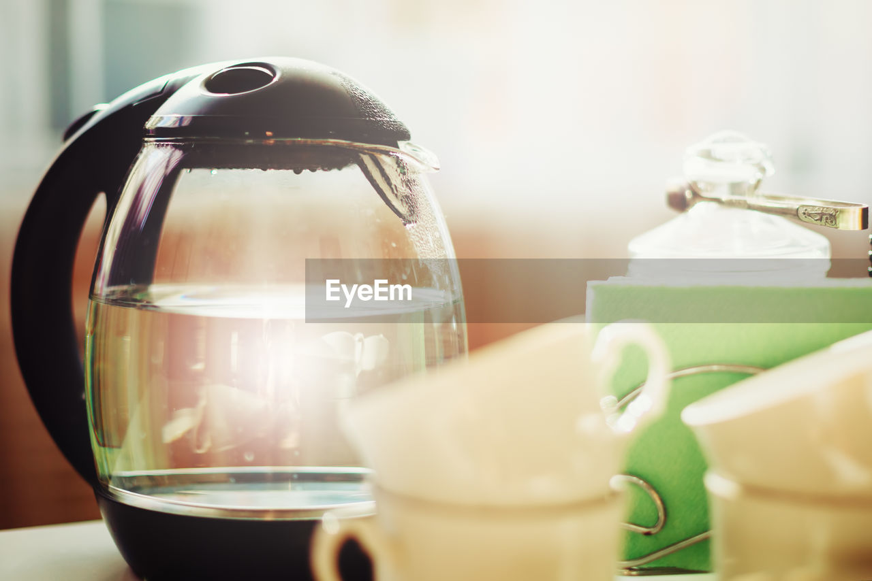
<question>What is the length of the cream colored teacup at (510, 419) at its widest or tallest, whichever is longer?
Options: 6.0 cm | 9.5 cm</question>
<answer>9.5 cm</answer>
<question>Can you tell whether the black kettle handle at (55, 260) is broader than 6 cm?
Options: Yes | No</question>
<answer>No</answer>
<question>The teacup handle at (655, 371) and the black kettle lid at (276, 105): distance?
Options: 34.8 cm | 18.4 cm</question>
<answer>18.4 cm</answer>
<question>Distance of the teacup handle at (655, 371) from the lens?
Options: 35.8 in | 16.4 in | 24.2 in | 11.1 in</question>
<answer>16.4 in</answer>
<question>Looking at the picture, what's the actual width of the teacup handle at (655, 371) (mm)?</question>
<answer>23 mm.</answer>
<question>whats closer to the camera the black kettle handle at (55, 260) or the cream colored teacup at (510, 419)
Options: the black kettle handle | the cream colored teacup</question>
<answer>the cream colored teacup</answer>
